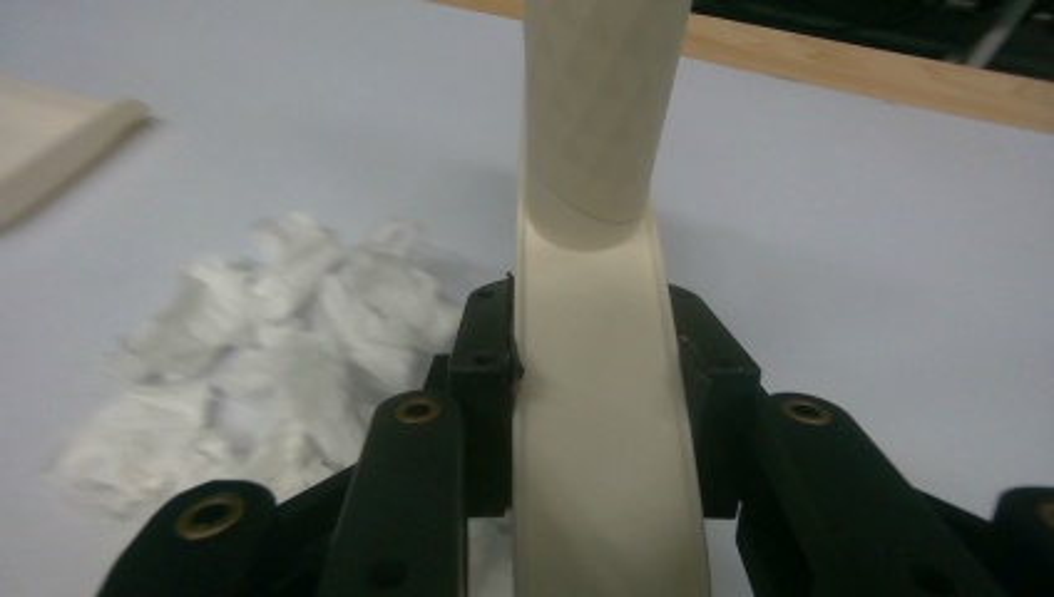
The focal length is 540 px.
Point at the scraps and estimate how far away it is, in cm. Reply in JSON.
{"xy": [262, 361], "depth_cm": 18.2}
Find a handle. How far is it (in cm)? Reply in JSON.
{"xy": [602, 374], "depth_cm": 8.4}
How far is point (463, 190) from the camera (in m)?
0.236
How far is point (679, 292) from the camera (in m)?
0.105
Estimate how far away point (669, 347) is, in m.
0.087
